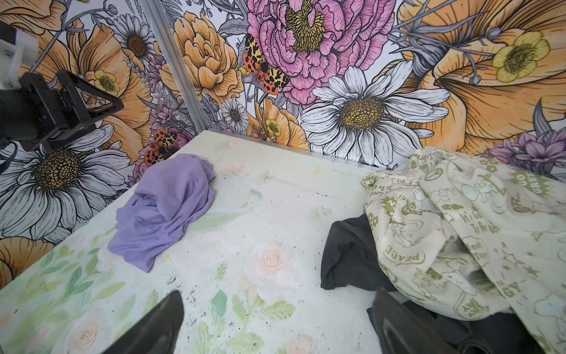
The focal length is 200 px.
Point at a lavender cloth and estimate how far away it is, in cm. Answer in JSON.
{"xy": [172, 198], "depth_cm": 49.5}
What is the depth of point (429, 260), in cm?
24.9
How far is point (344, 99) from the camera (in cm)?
49.4
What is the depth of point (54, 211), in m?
0.540
